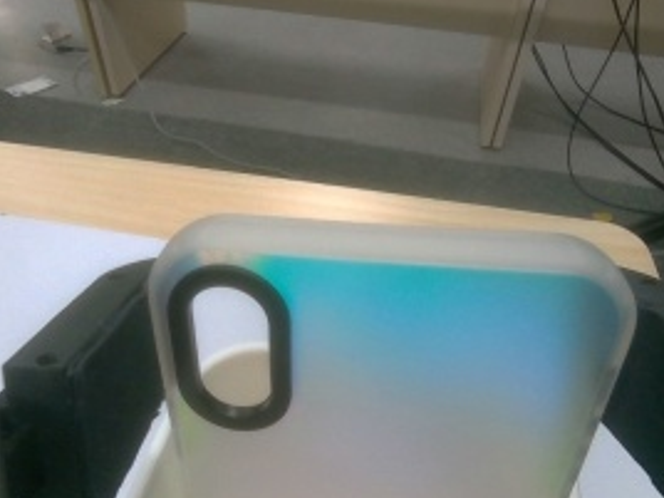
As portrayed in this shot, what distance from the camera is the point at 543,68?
2004 mm

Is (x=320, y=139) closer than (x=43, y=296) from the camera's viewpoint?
No

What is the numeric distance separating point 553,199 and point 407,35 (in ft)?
3.62

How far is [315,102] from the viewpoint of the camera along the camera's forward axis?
1772mm

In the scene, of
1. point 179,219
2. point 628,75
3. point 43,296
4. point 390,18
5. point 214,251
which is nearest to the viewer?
point 214,251

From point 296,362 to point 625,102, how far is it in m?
2.07

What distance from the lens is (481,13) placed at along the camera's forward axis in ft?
4.67

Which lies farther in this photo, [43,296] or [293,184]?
[293,184]

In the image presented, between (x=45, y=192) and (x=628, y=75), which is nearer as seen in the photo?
(x=45, y=192)

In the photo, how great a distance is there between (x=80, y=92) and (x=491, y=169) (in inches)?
51.94

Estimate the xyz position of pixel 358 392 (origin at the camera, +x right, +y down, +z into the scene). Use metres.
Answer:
(0.004, 0.021, 0.078)

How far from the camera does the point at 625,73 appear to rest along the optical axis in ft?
6.23

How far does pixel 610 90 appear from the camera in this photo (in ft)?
6.09

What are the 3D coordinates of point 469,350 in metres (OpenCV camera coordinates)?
(0.019, 0.014, 0.075)

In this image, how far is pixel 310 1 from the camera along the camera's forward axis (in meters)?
1.46

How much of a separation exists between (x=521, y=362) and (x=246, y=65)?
2.00 m

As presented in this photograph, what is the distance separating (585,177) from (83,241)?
1526mm

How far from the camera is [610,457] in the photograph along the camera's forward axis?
237mm

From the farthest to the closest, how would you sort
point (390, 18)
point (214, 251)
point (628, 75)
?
point (628, 75) > point (390, 18) > point (214, 251)

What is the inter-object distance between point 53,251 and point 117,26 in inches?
61.00

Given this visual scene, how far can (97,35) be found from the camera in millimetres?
1570

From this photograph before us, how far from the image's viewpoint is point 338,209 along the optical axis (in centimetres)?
36.8

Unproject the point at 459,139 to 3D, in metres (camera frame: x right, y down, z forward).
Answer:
(0.390, -0.334, 1.657)
